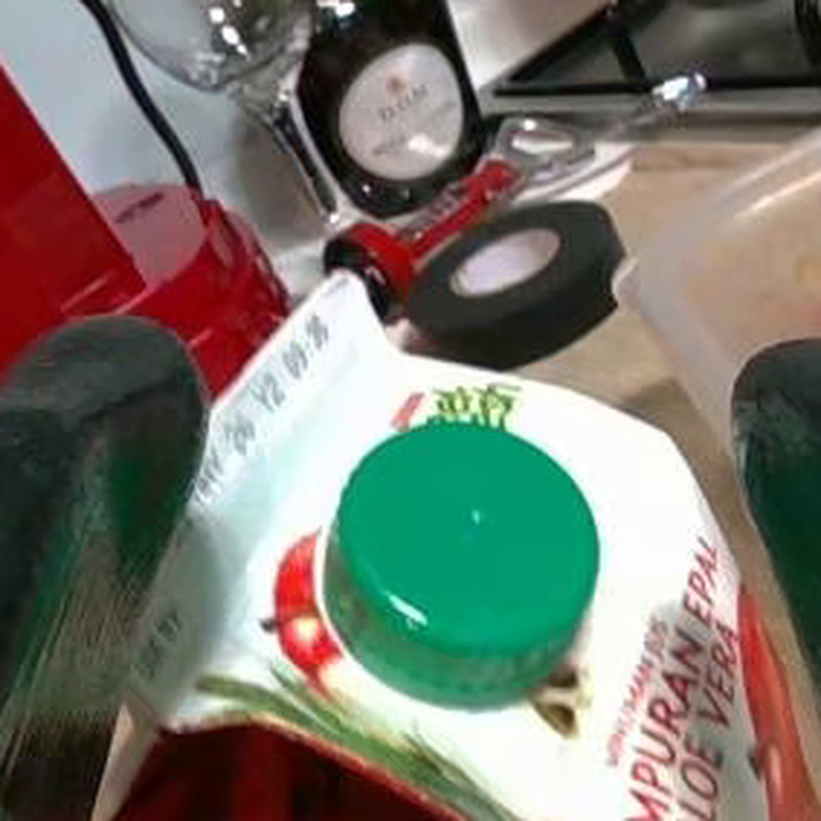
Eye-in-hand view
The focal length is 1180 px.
When handing tools across in bottom-to-top image order, which of the bottle @ column 384, row 88 or the green cap @ column 462, row 558 passes over first?
the green cap
Which is safer from a crop that removes the top part of the photo, the green cap @ column 462, row 558 or the bottle @ column 384, row 88?
the green cap
If a second camera were placed far out along the first camera's view direction, facing back at it, which object would it see as more distant, the green cap @ column 462, row 558 or the bottle @ column 384, row 88?
the green cap
